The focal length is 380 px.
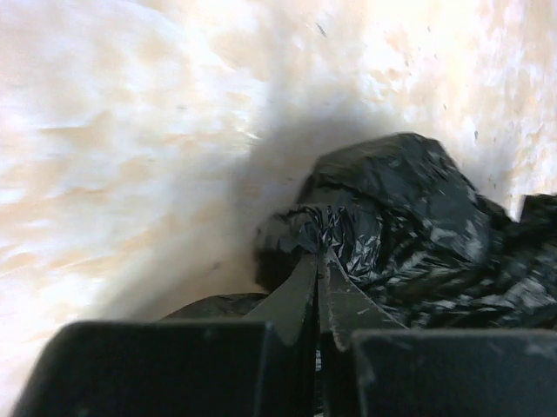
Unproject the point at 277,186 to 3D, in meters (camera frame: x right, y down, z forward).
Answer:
(0.000, -0.013, 0.218)

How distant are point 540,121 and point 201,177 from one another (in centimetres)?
30.5

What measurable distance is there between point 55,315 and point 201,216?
3.16 inches

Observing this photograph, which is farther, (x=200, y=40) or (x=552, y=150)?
(x=552, y=150)

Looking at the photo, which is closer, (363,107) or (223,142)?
(223,142)

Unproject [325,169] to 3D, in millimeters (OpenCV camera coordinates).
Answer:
(23, -19, 182)

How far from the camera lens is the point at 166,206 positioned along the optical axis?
195 mm

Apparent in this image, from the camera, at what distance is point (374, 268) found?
174mm

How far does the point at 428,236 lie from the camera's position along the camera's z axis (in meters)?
0.176

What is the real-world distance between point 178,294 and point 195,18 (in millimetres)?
139

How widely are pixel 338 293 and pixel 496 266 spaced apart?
5.67 inches

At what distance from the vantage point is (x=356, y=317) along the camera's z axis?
79mm

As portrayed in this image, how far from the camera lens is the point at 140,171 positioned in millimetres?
186

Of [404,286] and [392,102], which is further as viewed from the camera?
[392,102]

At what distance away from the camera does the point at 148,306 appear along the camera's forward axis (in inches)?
8.01

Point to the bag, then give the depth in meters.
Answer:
(413,225), 0.177 meters

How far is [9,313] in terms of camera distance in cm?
17.8

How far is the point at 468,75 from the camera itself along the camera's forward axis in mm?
263
